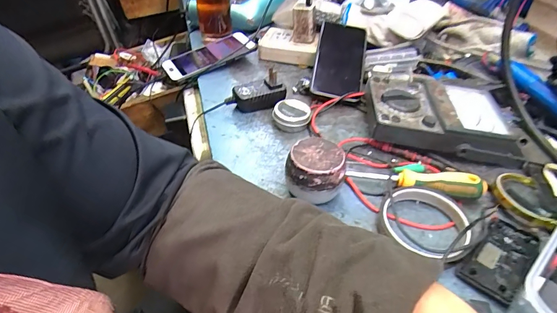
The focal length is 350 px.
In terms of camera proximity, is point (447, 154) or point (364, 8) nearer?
point (447, 154)

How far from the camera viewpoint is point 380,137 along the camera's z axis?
43.6 centimetres

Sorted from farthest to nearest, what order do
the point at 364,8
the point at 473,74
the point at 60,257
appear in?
the point at 364,8 > the point at 473,74 > the point at 60,257

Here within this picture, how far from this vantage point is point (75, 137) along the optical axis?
0.231 meters

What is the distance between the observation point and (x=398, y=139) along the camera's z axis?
43.3 centimetres

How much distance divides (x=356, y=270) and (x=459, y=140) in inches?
10.92

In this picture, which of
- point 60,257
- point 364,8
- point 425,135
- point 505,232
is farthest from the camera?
point 364,8

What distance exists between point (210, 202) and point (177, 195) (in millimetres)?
29

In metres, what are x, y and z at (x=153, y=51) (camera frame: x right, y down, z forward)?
(-0.302, -0.255, 0.858)

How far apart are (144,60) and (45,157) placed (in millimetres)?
720

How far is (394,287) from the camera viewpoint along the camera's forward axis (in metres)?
0.197

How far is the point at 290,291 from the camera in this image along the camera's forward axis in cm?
22.8

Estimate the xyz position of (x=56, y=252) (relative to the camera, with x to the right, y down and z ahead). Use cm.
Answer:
(-14.0, 6.0, 22.3)

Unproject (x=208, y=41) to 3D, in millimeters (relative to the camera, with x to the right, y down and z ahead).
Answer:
(-132, -217, 670)

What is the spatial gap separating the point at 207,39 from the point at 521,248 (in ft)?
1.916

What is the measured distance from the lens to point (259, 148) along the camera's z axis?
44.9cm

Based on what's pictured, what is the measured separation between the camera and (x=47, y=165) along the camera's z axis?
0.706ft

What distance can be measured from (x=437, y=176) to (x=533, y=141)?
0.635 ft

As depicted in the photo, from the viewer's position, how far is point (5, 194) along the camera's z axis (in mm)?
195

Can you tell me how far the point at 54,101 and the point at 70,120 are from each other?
0.015 meters

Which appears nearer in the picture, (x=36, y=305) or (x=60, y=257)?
(x=36, y=305)

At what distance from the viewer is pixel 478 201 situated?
0.381m

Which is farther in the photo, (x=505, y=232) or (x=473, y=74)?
(x=473, y=74)
